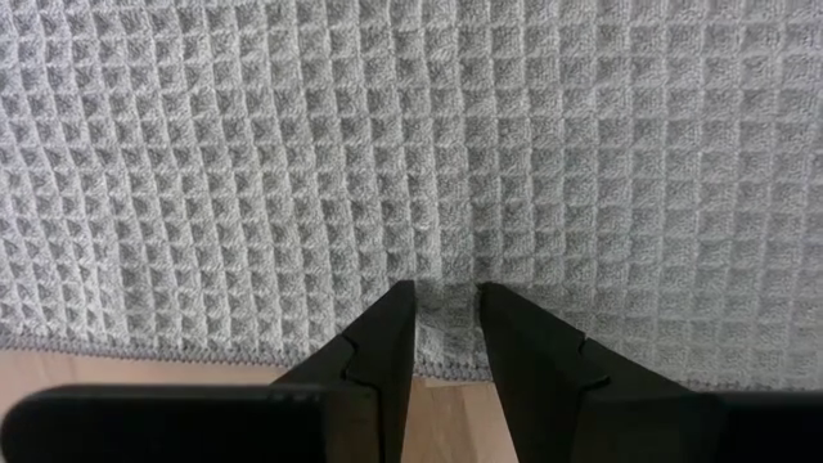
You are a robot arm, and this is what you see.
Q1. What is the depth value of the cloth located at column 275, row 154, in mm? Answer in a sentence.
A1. The distance from the camera to the cloth is 106 millimetres.

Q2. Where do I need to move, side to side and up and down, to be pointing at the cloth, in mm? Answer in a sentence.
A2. In the wrist camera view, aligning the jaws with the cloth takes a move of 45 millimetres left and 39 millimetres up.

